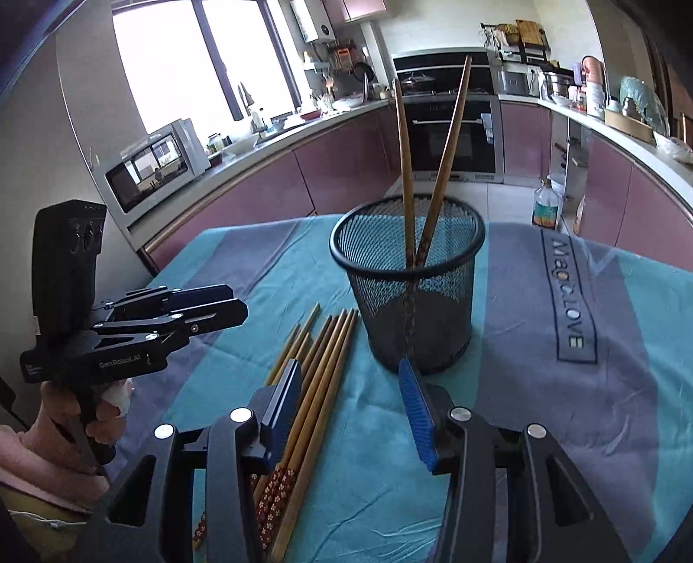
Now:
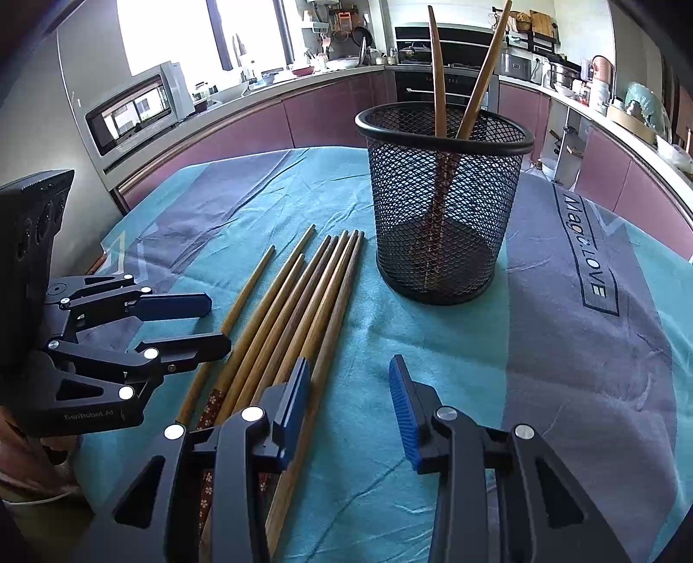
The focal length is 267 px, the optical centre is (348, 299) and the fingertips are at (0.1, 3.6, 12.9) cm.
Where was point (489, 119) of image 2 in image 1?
[453, 206]
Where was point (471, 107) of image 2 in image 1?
[435, 195]
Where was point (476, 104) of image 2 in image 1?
[439, 189]
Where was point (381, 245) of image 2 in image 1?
[368, 327]
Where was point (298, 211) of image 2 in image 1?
[305, 289]
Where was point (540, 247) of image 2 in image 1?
[517, 309]
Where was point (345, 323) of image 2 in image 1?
[340, 392]
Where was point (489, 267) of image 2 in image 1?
[462, 340]
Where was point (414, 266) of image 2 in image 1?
[395, 346]
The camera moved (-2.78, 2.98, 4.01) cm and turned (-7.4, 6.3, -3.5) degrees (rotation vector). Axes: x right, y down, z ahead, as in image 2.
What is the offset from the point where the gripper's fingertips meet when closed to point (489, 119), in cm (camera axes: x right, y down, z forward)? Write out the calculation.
Match in image 1: (453, 206)
Lens distortion: too large to triangulate
Estimated depth ≈ 11.3 cm
Right of the camera ≈ 8.2 cm
Down from the camera ≈ -10.6 cm
From the fingertips = (right, down, depth) − fingertips = (8.2, -10.6, 11.3) − (0.1, 3.6, 12.9) = (8.1, -14.2, -1.6) cm
Between the fingers? no
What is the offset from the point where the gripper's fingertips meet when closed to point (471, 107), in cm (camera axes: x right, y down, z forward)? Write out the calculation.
Match in image 1: (435, 195)
Lens distortion: too large to triangulate
Estimated depth ≈ 11.2 cm
Right of the camera ≈ 7.1 cm
Down from the camera ≈ -11.2 cm
From the fingertips = (right, down, depth) − fingertips = (7.1, -11.2, 11.2) − (0.1, 3.6, 12.9) = (7.0, -14.8, -1.7) cm
Between the fingers? no
